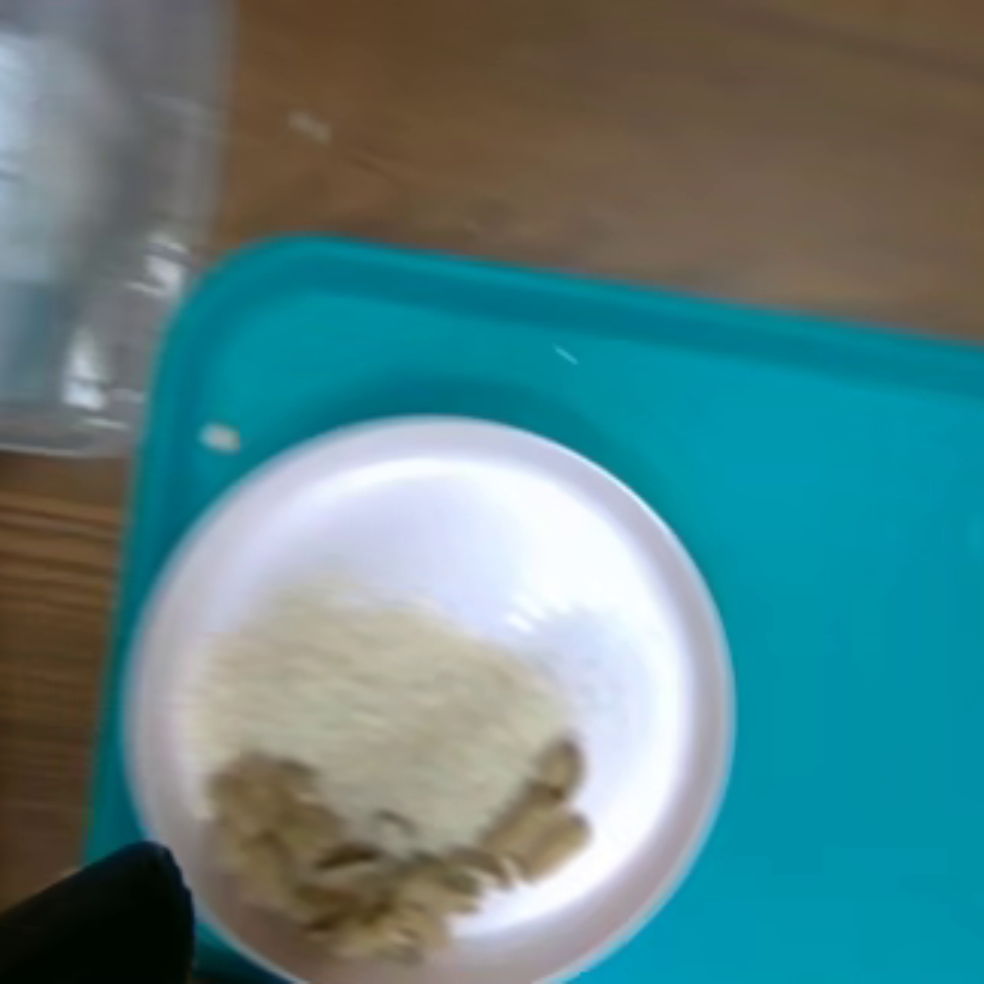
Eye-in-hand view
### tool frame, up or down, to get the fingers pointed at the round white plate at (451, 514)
down

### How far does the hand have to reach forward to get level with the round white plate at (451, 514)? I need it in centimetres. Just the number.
22.5

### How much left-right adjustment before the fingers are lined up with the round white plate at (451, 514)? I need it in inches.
left 2.3

